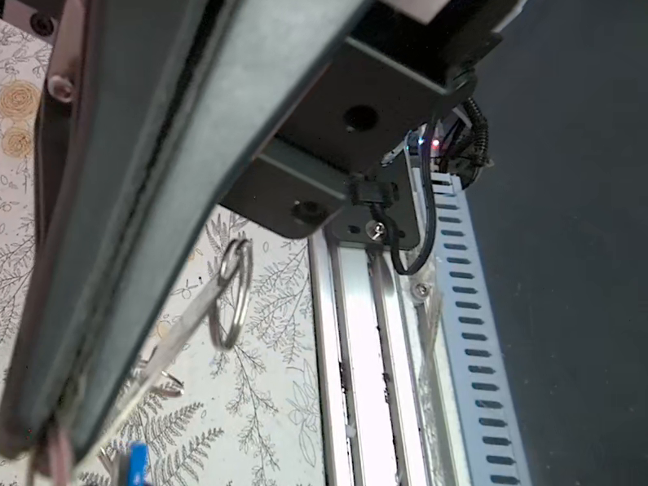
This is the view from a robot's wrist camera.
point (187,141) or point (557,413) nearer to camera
point (187,141)

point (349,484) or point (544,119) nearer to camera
point (349,484)

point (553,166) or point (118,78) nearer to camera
point (118,78)

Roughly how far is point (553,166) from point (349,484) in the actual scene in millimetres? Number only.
319

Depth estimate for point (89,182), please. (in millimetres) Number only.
59

